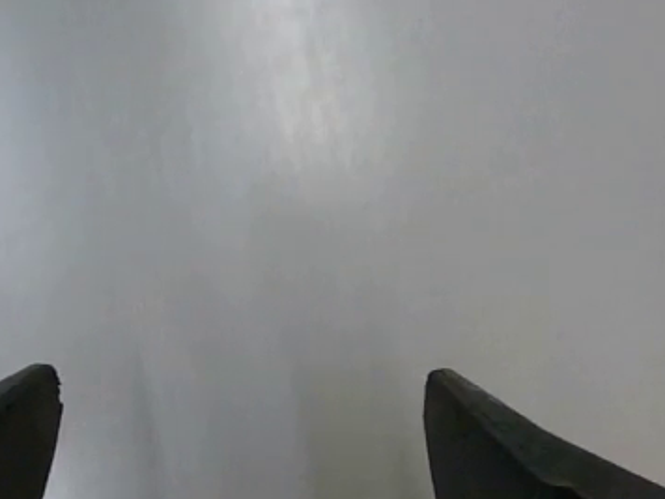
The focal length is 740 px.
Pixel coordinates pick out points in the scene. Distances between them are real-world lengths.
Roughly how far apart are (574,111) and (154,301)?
0.150 metres

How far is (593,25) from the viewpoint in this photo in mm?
243

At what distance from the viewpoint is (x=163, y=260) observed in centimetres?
24.0

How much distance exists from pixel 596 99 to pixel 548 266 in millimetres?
55

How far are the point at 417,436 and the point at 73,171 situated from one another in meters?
0.145

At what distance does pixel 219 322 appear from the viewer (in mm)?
242

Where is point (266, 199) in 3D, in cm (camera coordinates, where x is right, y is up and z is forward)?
(-2.2, 1.6, 24.1)

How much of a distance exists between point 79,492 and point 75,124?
0.125 meters

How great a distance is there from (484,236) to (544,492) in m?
0.164

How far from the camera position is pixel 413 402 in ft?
0.805

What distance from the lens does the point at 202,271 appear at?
24.1 cm

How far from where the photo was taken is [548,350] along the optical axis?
9.71 inches

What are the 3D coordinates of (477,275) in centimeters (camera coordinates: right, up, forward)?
(4.7, -0.9, 24.5)

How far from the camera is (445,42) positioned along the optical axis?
241 mm

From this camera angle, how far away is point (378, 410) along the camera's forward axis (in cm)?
24.5

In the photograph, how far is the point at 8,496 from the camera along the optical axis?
11.3cm

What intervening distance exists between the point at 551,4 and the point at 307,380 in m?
0.144

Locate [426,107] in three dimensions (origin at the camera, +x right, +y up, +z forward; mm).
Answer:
(30, 45, 242)
